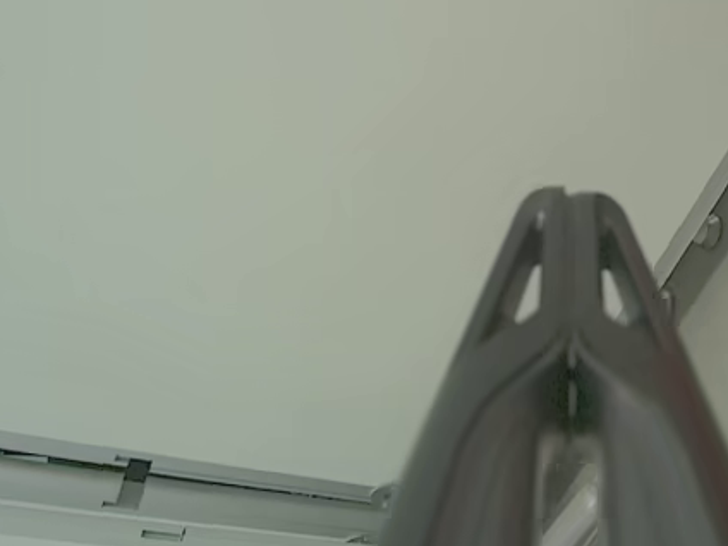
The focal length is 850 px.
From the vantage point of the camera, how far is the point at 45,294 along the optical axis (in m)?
0.817

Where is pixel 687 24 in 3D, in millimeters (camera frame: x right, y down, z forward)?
(264, -202, 645)

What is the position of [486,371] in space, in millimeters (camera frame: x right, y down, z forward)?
(12, 9, 81)

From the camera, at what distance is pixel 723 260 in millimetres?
824

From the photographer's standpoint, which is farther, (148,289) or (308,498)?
(308,498)

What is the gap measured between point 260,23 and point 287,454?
0.488 meters

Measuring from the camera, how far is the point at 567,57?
66.7 centimetres

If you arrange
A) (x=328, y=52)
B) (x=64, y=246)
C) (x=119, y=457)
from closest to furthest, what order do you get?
(x=328, y=52)
(x=64, y=246)
(x=119, y=457)

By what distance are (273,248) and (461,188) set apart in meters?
0.176

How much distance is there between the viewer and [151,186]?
0.749 m

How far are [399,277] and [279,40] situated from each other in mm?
258

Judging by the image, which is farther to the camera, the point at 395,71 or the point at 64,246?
the point at 64,246

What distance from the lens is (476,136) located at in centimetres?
71.7

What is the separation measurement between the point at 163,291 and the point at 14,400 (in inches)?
7.60

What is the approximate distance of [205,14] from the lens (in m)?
0.652

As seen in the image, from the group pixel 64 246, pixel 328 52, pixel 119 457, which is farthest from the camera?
pixel 119 457

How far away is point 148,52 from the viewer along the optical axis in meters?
0.670

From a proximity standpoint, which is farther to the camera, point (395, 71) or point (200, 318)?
point (200, 318)

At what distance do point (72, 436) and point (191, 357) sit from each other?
153 mm

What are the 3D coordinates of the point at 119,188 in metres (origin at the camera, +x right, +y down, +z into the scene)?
(-0.199, -0.073, 0.748)

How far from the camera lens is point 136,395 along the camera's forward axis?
903 millimetres

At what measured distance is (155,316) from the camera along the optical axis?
0.839 m

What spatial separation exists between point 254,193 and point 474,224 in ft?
0.639
